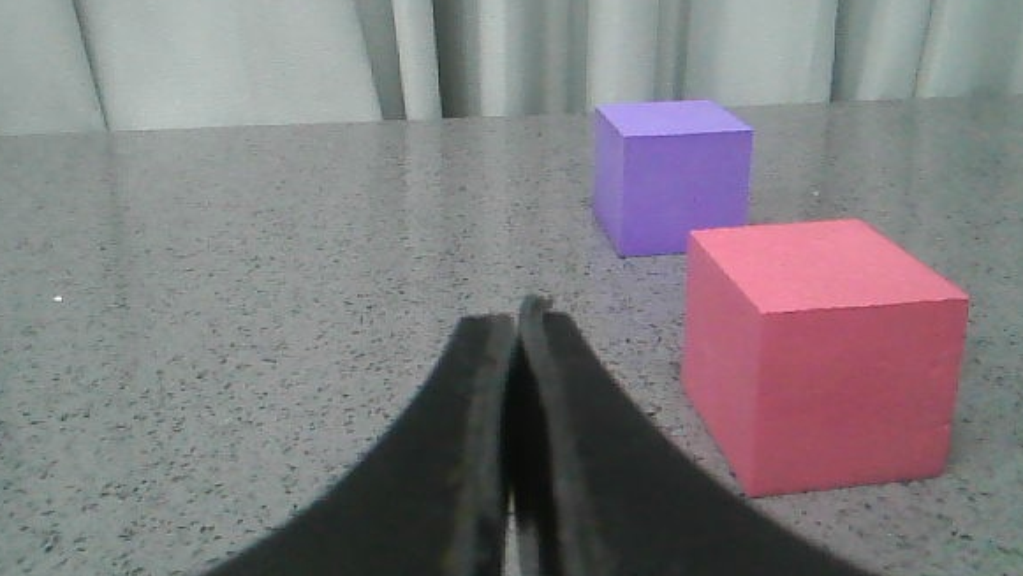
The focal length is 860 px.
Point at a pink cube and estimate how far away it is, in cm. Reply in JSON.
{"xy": [824, 340], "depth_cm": 23.4}
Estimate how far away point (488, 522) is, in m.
0.074
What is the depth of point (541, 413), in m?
0.092
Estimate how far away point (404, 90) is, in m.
0.653
